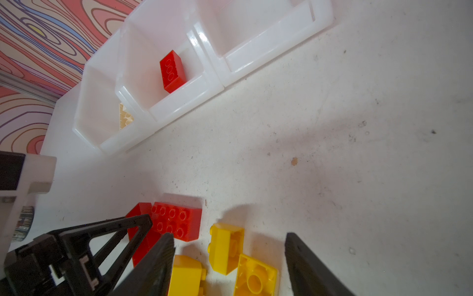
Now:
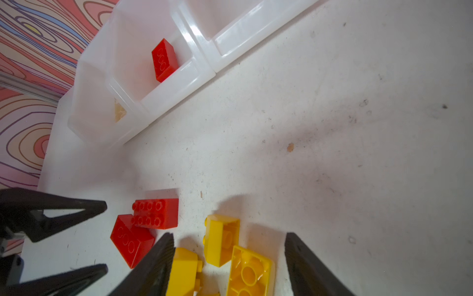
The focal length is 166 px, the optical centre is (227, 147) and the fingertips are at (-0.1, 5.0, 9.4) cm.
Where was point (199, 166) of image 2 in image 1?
[204, 175]
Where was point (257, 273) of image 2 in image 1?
[263, 282]
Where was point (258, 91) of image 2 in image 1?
[264, 106]
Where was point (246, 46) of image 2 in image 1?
[255, 65]
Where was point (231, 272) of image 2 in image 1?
[237, 280]
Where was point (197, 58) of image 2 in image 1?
[207, 73]
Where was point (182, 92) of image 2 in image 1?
[191, 103]
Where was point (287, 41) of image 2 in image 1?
[292, 62]
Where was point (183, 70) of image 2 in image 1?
[193, 83]
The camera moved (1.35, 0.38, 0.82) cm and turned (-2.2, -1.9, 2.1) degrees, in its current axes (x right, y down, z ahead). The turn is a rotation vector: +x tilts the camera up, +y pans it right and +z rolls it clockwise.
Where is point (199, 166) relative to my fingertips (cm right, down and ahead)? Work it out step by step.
In image 1: (204, 175)
Lens distortion: small
With the camera's turn undone = (204, 175) rotated by (2.2, 1.9, -2.1) degrees = (211, 169)
Parallax in x = 211 - 199 = 12 px
Pixels from centre = 211 - 227 = -16 px
Depth = (focal length * move right - pixels from centre * move ahead) / parallax = (166 * 1.35 - (-16) * 0.82) / 12 = (224.1 - (-13.12)) / 12 = 237.22 / 12 = 19.8 cm
Right of the camera ~ -3.3 cm
Down from the camera ~ 2.1 cm
From the fingertips = (right, down, depth) - fingertips = (-3.3, 2.1, 19.8) - (-0.1, 5.0, 9.4) = (-3.2, -2.9, 10.4) cm
If I closed now, would that point be between the fingertips? no
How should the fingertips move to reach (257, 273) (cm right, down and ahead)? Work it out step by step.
In image 1: (263, 282)
Lens distortion: small
With the camera's turn undone = (263, 282) rotated by (2.2, 1.9, -2.1) degrees = (272, 271)
Parallax in x = 272 - 257 = 15 px
Pixels from centre = 272 - 227 = 45 px
Depth = (focal length * move right - pixels from centre * move ahead) / parallax = (166 * 1.35 - 45 * 0.82) / 15 = (224.1 - 36.9) / 15 = 187.2 / 15 = 12.5 cm
Right of the camera ~ 2.3 cm
Down from the camera ~ 8.9 cm
From the fingertips = (right, down, depth) - fingertips = (2.3, 8.9, 12.5) - (-0.1, 5.0, 9.4) = (2.4, 3.9, 3.1) cm
If I closed now, would that point be between the fingertips? no
